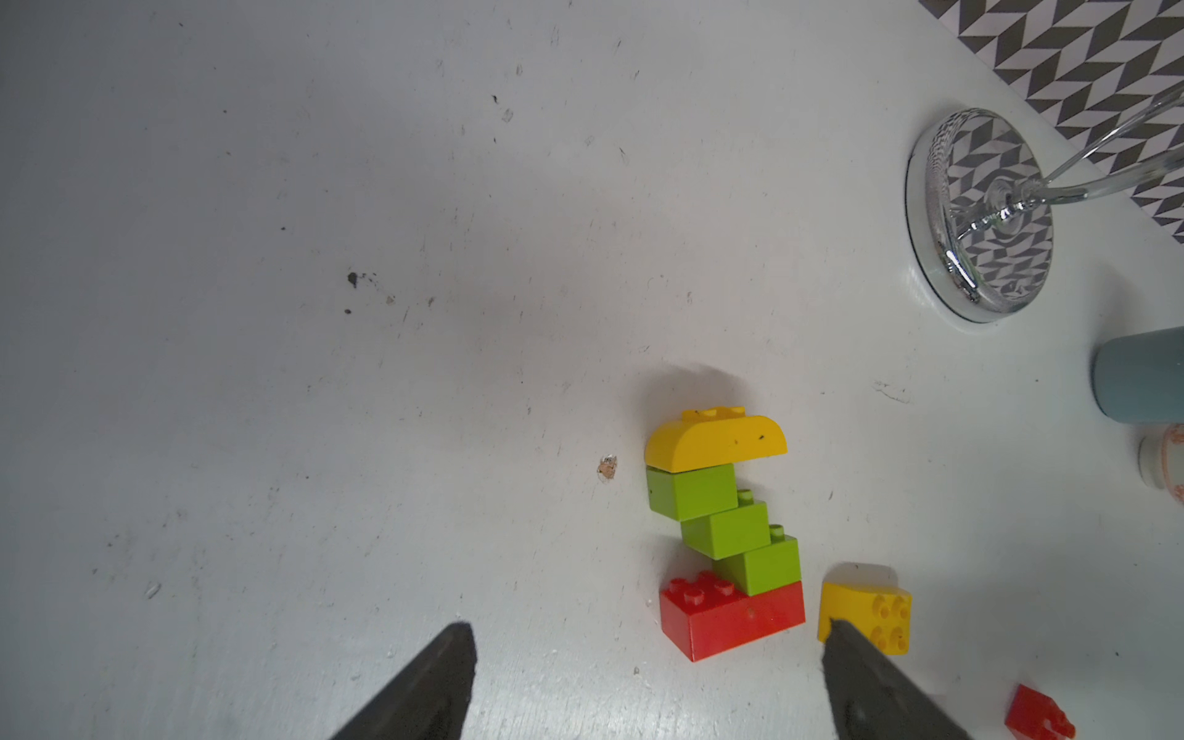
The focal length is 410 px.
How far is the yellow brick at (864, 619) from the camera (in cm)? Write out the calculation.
Physical span ≈ 5.4 cm
Edge pixels: (820, 616), (909, 622)
Span in the image = √((909 − 820)² + (622 − 616)²) = 89 px
Distance from the camera = focal length × physical span ÷ span in the image = 410 × 5.4 ÷ 89 = 24.9 cm
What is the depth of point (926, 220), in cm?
30.0
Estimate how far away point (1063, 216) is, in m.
0.392
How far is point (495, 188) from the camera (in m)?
0.200
